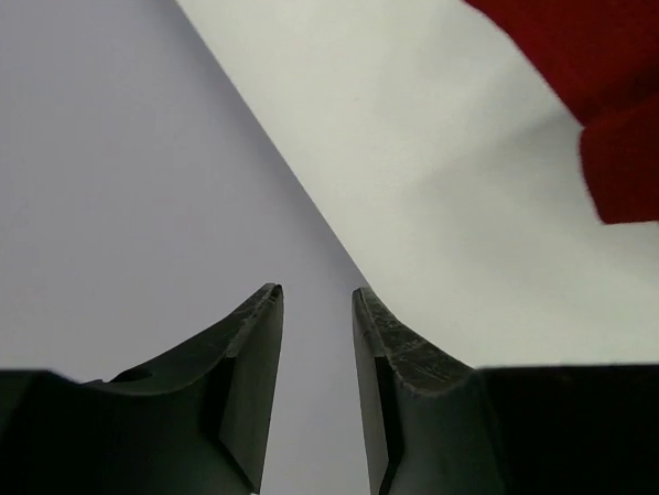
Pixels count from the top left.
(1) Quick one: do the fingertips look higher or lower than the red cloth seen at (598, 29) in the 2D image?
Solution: lower
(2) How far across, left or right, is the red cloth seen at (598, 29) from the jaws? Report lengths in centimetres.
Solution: right 7.4 cm
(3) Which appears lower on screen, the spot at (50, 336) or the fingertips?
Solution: the spot at (50, 336)
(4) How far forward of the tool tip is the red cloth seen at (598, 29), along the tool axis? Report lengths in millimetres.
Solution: 27 mm
